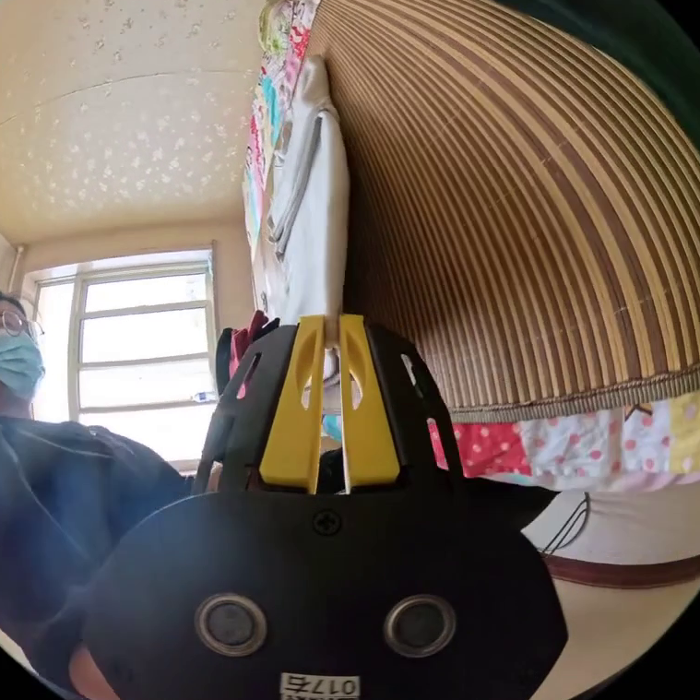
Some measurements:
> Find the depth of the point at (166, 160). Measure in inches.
48 in
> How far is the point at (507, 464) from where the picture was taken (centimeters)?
18 cm
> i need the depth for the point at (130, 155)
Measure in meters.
1.03 m
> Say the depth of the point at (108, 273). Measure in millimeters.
1768 mm
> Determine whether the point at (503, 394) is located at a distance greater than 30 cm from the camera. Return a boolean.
false
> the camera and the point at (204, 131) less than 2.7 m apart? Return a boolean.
true
